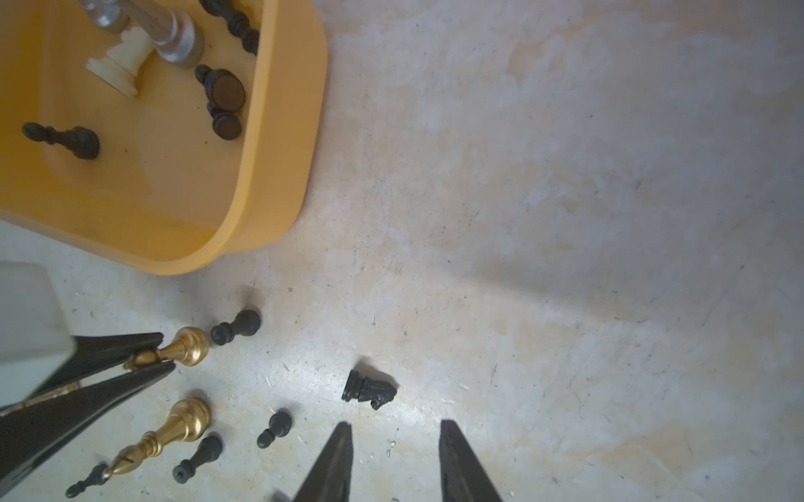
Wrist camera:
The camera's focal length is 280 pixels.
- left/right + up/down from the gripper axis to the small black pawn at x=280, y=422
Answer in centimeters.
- 7.9 cm to the left, 8.6 cm down
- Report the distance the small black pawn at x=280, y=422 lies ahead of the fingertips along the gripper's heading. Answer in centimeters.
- 6.1 cm
